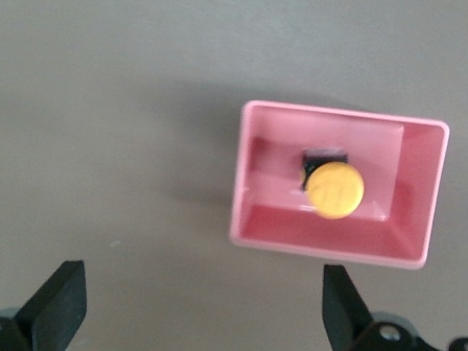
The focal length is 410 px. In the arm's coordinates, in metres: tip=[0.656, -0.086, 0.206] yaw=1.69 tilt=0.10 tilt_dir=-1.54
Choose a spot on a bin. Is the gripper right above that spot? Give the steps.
Bin: pixel (258, 189)
Where the gripper would land: (236, 187)
Offset right in the picture: about 0.014 m
Offset up in the picture: about -0.019 m
Picture right, in the arm's axes = (cos(yaw), sin(yaw)) = (cos(1.69), sin(1.69)) = (-0.119, 0.993)
Picture up, in the arm's axes = (-sin(yaw), cos(yaw)) = (-0.993, -0.119)
Move = offset right * picture right + offset up * picture up = 0.014 * (-0.119, 0.993) + (-0.019) * (-0.993, -0.119) = (0.017, 0.016) m
Goal = tip + move = (0.656, -0.086) + (0.017, 0.016) = (0.673, -0.070) m
Length of the move = sqrt(0.017^2 + 0.016^2) = 0.023 m
Lined up (within 0.02 m)? 0.023 >= 0.02, so no
